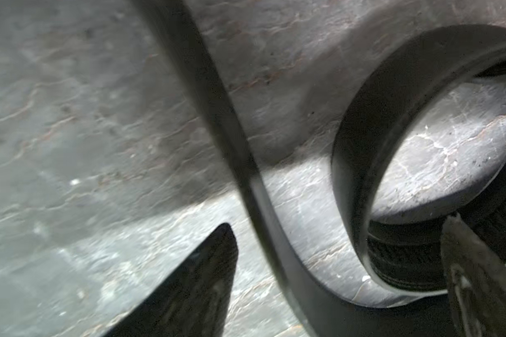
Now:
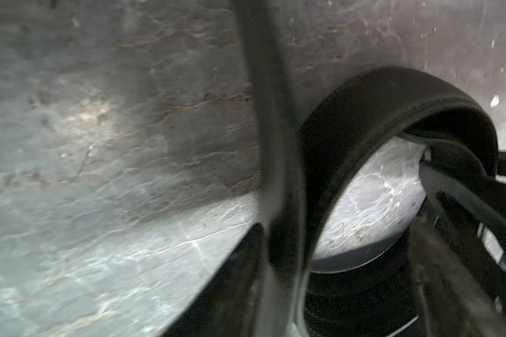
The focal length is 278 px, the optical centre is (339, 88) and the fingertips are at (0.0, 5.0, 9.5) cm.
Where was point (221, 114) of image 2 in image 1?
[247, 100]
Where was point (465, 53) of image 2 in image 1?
out of view
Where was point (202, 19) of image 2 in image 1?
[207, 17]
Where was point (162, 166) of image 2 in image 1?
[210, 155]
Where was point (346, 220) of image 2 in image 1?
[399, 185]
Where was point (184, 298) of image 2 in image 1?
[260, 266]
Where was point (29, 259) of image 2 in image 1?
[132, 239]
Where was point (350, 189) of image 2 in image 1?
[397, 155]
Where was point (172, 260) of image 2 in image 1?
[241, 234]
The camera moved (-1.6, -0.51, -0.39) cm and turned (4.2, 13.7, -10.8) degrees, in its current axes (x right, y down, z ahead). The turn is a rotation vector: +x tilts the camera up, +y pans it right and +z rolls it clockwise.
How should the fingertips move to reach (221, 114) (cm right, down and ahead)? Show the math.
Match in image 1: (247, 100)
Lens distortion: small
Without the rotation = (247, 100) rotated by (-4.2, -13.7, 10.8) degrees = (162, 97)
Parallax in x = 162 - 221 = -59 px
Pixels from centre = 162 - 339 = -177 px
Depth = (focal length * move right - pixels from centre * move ahead) / parallax = (278 * (-1.6) - (-177) * (-0.39)) / (-59) = (-444.8 - 69.03) / (-59) = -513.83 / (-59) = 8.7 cm
Right of the camera = (x - centre x) * depth / focal length = (221 - 339) * 8.7 / 278 = -3.7 cm
Down from the camera = (y - centre y) * depth / focal length = (114 - 88) * 8.7 / 278 = 0.8 cm
From the fingertips = (right, down, depth) - fingertips = (-3.7, 0.8, 8.7) - (0.0, 5.0, 9.5) = (-3.7, -4.2, -0.8) cm
Between the fingers? no
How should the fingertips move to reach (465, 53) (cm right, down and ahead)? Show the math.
Match in image 1: out of view, so can't triangulate
Depth ≈ 12.8 cm
Right of the camera = (x - centre x) * depth / focal length = (465 - 339) * 12.8 / 278 = 5.8 cm
Down from the camera = (y - centre y) * depth / focal length = (53 - 88) * 12.8 / 278 = -1.6 cm
From the fingertips = (right, down, depth) - fingertips = (5.8, -1.6, 12.8) - (0.0, 5.0, 9.5) = (5.8, -6.6, 3.3) cm
Between the fingers? no
